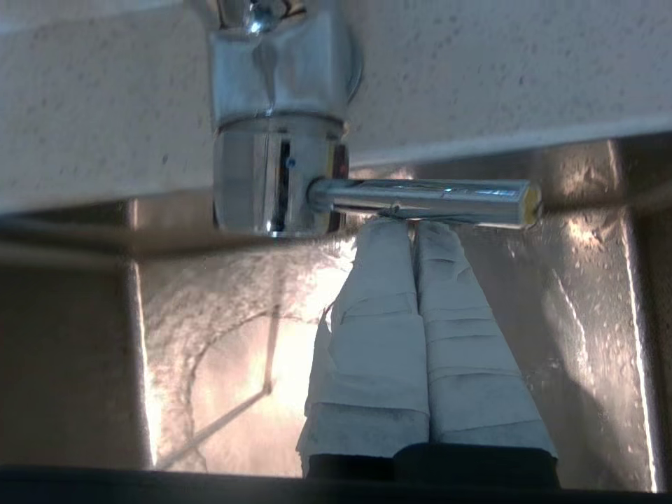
**Camera distance of pixel (491, 39) (mm)? Digits only.**
197

**Next, the distance between pixel (37, 302) and pixel (42, 416). Measure in mm. Digits only.**
82

**How far is pixel (162, 24) to pixel (86, 279) (mm)? Digits only.**
251

**How far into the scene is pixel (27, 134), counting from the camera (mm)? Digits only.**
223

**Estimate the true distance between pixel (27, 134) and pixel (491, 39). Measure in mm. Digits only.**
221

**does pixel (42, 416) sit further than 160 millimeters away from the lens
(Y/N)**
Y.

**Which of the two, pixel (129, 90) or pixel (37, 302), is further from the camera?**
pixel (37, 302)

